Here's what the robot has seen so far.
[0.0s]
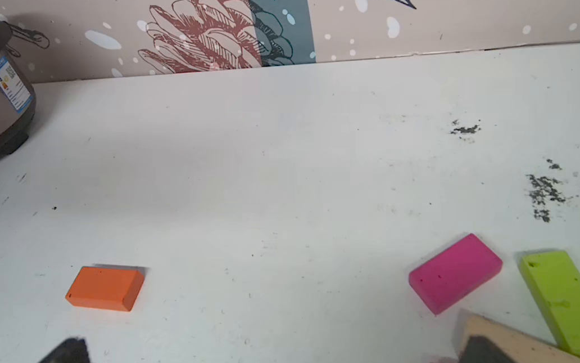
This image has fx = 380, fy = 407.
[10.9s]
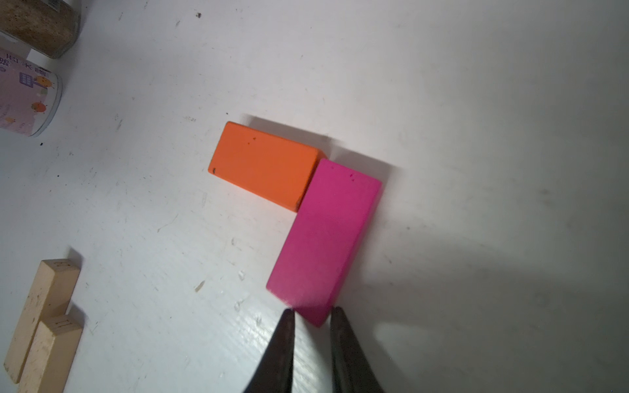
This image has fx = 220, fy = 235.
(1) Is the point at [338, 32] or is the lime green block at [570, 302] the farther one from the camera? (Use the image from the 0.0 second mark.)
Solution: My answer is the point at [338, 32].
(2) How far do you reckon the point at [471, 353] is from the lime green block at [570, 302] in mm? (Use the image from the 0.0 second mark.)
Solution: About 212 millimeters apart.
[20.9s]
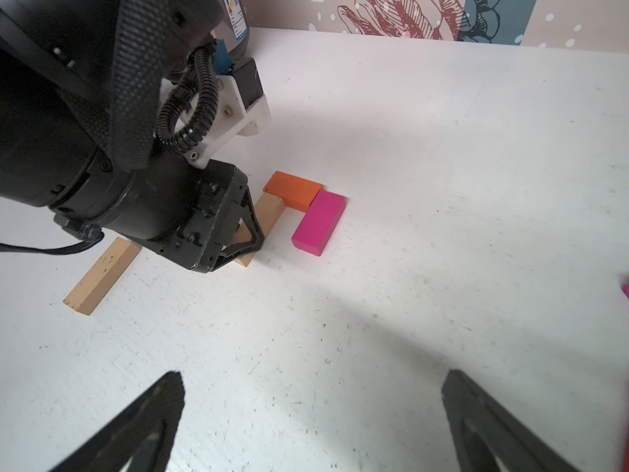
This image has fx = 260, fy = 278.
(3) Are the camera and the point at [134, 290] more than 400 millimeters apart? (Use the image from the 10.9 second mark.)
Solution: nope
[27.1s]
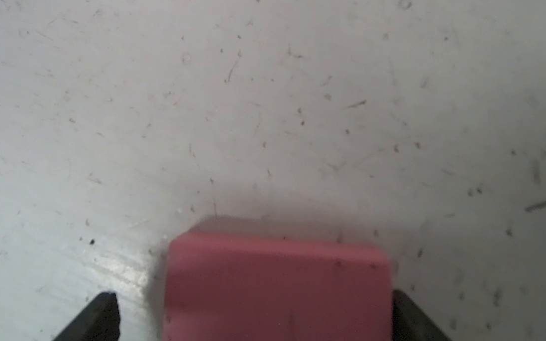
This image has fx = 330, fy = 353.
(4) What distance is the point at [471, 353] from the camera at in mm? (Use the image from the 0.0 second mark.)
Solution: About 98 millimeters.
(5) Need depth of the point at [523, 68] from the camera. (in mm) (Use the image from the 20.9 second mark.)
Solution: Close to 333 millimeters.
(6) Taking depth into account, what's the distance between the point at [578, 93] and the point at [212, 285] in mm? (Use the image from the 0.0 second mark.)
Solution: I'd say 407 millimeters.
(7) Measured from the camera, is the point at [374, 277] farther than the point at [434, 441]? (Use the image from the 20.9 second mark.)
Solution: yep
